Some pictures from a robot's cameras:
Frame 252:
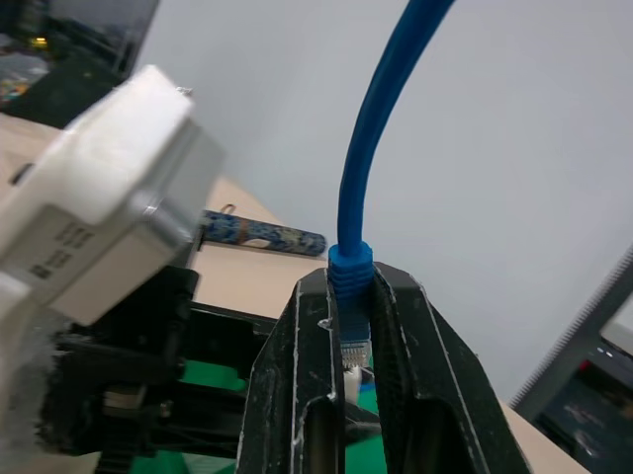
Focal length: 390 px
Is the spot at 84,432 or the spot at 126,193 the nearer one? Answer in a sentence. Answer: The spot at 126,193 is nearer the lens.
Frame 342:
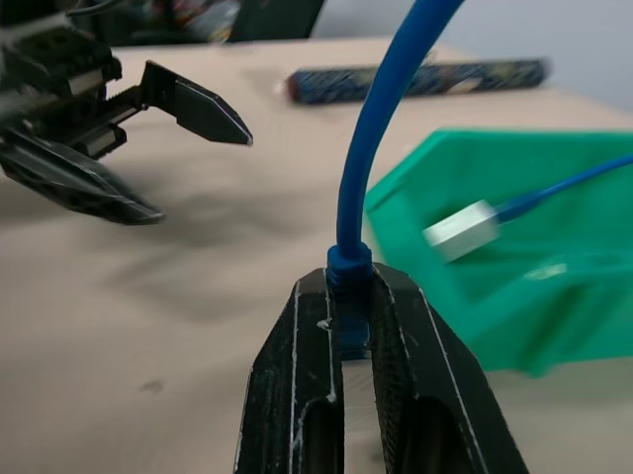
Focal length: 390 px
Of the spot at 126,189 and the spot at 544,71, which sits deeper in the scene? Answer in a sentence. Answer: The spot at 544,71 is further.
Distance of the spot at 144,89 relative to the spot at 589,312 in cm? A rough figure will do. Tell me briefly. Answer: 25 centimeters
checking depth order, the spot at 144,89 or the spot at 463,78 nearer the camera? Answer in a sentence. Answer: Pretty sure it's the spot at 144,89.
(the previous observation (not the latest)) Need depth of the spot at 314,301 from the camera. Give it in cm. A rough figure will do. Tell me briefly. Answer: Roughly 7 centimeters.
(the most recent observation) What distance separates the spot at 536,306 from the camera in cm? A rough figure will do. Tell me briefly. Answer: About 14 centimeters.
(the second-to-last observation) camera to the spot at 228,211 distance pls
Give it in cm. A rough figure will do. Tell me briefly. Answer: Roughly 63 centimeters from the viewpoint.
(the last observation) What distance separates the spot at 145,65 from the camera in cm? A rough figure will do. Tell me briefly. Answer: About 22 centimeters from the camera.
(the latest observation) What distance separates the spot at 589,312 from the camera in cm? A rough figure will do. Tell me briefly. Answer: 14 centimeters or so.
